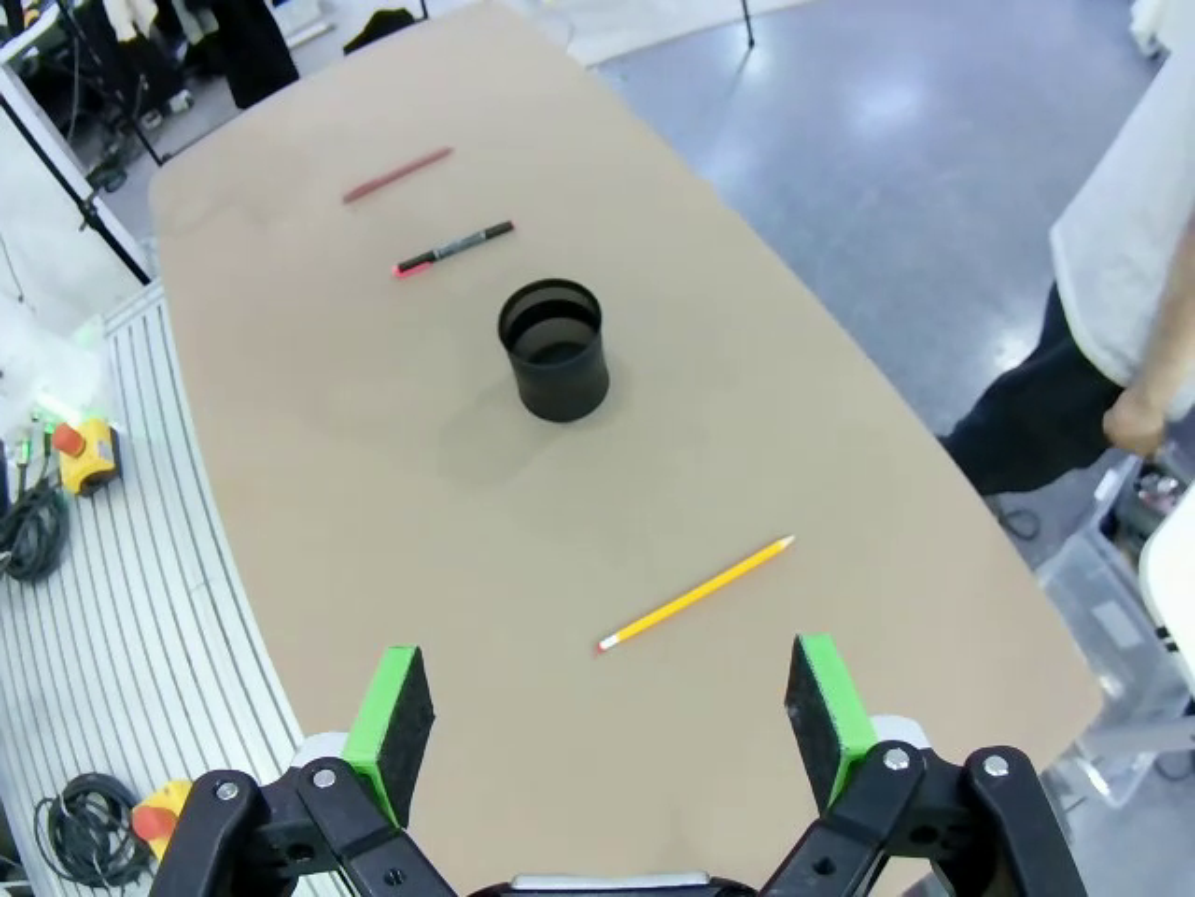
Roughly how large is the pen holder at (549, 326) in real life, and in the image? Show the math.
Actual size ≈ 11.9 cm
Opposite edges: (545, 281), (561, 421)
Size in pixels = √((561 - 545)² + (421 - 281)²) = 141 px
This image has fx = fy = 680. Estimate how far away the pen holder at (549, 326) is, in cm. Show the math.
Distance = focal length × actual size / size in pixels = 680 × 11.9 / 141 = 57.4 cm
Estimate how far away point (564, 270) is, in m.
0.65
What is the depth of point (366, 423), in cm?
60.7
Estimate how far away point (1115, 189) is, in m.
0.58
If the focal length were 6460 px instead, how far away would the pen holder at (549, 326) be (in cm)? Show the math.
Distance = focal length × actual size / size in pixels = 6460 × 11.9 / 141 = 545.2 cm
